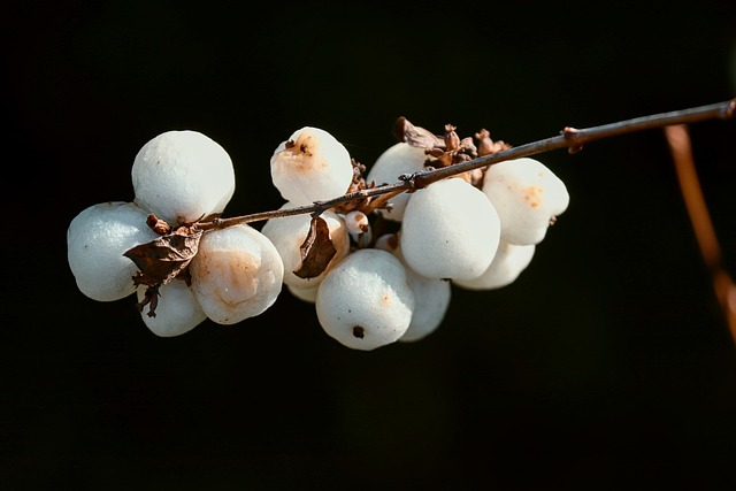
sensor-to-berry cluster distance (millimeters)	135
the round white fruit at (422, 294) span (millimeters)	12
the berry cluster actual length (millimeters)	53
